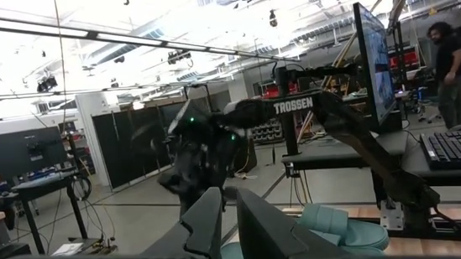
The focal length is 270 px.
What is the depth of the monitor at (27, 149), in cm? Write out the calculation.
Actual size ≈ 40.6 cm
Edges: (22, 131), (33, 170)
Size in the image = √((33 - 22)² + (170 - 131)²) = 41 px
Distance from the camera = focal length · actual size / size in the image = 270 · 40.6 / 41 = 267.4 cm
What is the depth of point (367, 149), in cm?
59.1
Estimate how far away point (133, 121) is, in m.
5.534
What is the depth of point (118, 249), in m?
2.905
